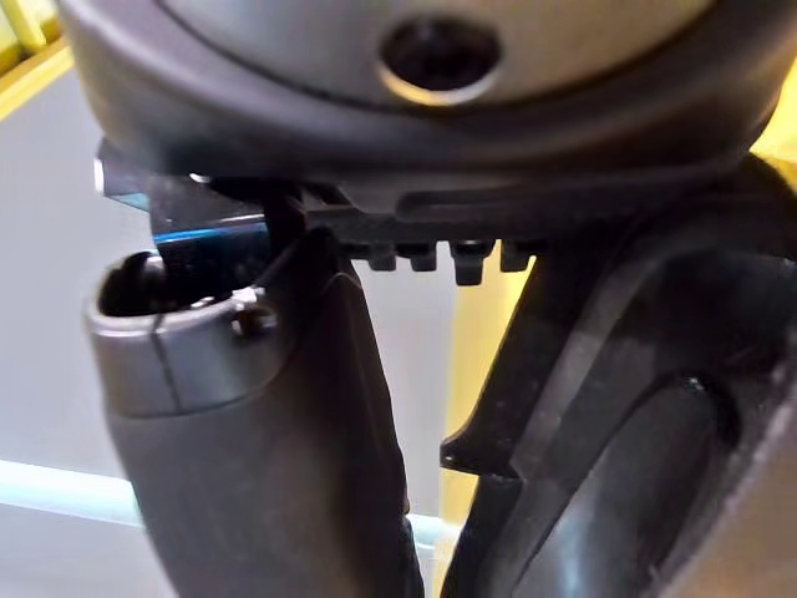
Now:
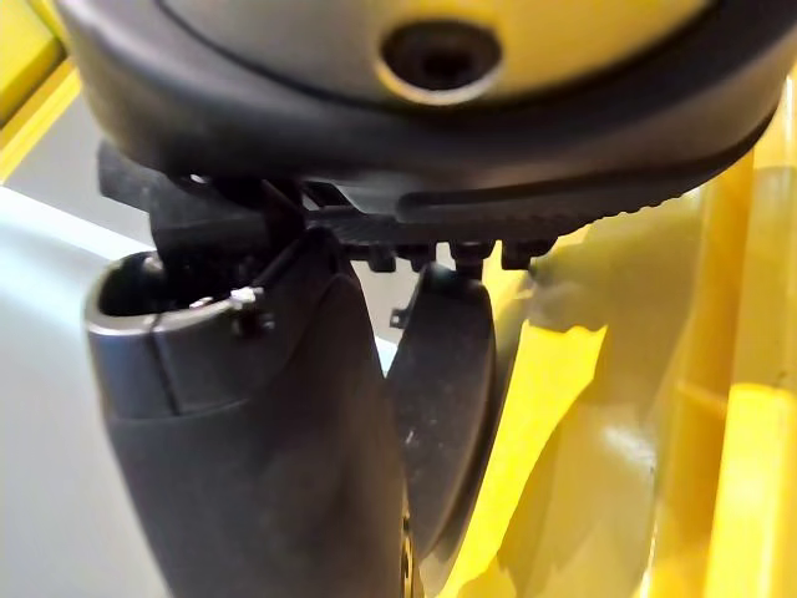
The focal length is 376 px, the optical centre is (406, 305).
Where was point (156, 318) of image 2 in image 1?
on the gripper
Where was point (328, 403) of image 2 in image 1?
on the gripper
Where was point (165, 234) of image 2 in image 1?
on the gripper
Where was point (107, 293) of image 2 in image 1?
on the gripper
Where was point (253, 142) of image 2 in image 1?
on the gripper
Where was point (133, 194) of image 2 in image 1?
on the gripper
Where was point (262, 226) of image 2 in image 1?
on the gripper
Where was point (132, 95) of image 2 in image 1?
on the gripper
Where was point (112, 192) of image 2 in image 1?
on the gripper
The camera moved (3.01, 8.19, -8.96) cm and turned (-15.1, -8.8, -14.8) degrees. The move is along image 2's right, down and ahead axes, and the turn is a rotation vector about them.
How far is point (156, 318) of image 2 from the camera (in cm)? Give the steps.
Match in image 1: it moves with the camera, so can't triangulate
Depth ≈ 4.6 cm
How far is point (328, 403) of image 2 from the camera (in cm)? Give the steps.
Match in image 1: it moves with the camera, so can't triangulate
Depth ≈ 6.1 cm
